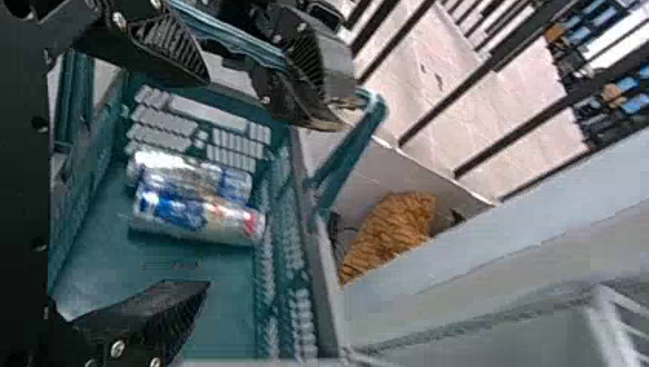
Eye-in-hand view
| point column 352, row 193 camera depth | 1.3 meters |
| nearest pick (point column 534, row 154, point column 503, row 80) | point column 534, row 154 |
| point column 401, row 130 depth | 1.3 meters |
| depth reading for point column 423, row 102 | 1.5 meters |
| point column 618, row 31 distance from viewpoint | 3.8 meters |
| camera depth of point column 549, row 113 | 1.0 meters |
